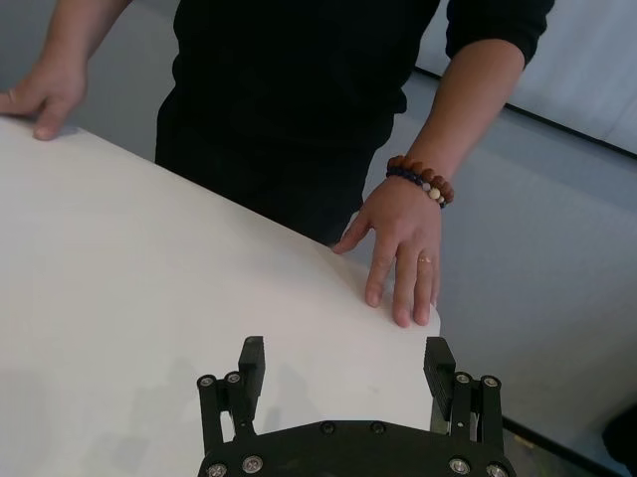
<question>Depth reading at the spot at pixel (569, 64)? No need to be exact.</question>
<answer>0.98 m</answer>
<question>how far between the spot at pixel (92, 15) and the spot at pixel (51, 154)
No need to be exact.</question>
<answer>0.19 m</answer>
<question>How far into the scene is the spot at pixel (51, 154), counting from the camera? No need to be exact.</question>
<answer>0.44 m</answer>
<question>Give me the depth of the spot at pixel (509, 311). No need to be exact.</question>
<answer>1.29 m</answer>
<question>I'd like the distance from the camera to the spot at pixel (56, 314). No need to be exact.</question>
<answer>0.26 m</answer>
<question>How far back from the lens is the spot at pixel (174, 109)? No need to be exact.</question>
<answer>0.59 m</answer>
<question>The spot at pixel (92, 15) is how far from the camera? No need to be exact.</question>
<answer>0.49 m</answer>
